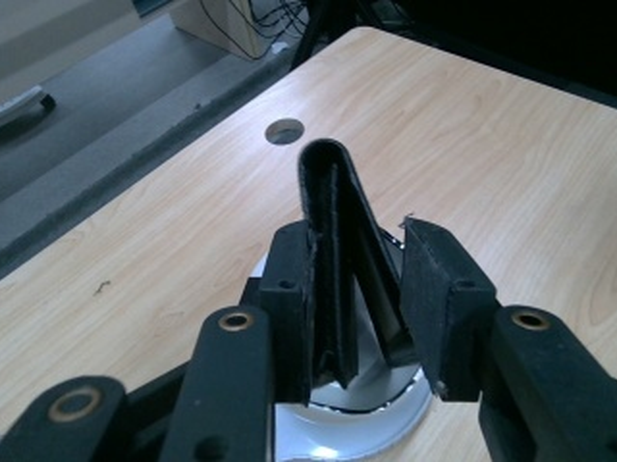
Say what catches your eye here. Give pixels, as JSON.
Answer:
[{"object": "wallet", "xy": [332, 193]}]

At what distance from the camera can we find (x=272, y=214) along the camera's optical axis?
0.44m

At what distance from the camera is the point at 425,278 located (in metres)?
0.09

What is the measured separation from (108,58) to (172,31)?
30.0 centimetres

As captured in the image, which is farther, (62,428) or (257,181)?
(257,181)

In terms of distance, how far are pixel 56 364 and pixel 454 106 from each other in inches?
19.72

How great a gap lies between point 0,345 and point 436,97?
21.25 inches

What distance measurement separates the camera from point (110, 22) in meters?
1.23

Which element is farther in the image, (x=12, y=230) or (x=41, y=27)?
(x=12, y=230)

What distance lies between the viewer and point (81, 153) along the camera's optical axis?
146.1 centimetres

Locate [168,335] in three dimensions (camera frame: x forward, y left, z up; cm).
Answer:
(37.8, 12.5, -9.4)

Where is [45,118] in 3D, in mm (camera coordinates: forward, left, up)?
(1612, 1008, 432)

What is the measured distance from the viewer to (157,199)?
1.569ft

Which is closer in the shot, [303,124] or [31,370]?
[31,370]

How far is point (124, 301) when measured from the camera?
406 millimetres

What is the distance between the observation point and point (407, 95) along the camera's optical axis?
527 mm

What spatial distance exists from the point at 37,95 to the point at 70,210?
57.8 cm

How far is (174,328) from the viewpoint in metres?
0.38
